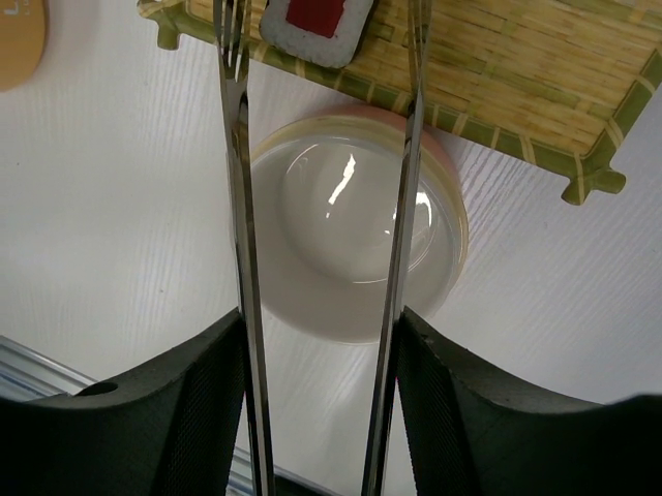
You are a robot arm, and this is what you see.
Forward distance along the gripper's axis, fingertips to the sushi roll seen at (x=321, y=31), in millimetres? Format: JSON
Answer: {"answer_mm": 91}
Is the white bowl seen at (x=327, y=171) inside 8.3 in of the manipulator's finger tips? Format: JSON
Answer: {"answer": true}
